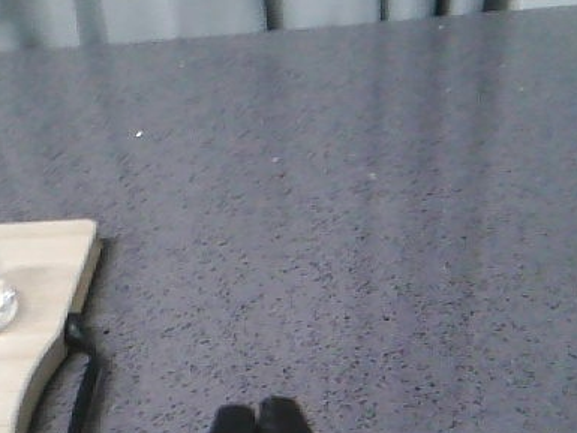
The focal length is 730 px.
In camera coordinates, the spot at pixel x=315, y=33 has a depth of 0.71 metres.
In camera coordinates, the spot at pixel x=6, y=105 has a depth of 0.63 metres.
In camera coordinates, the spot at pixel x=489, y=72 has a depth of 0.62 metres.
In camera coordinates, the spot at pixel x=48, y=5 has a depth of 0.73 metres.
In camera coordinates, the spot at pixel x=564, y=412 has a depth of 0.32 metres.
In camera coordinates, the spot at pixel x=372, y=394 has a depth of 0.34 metres.
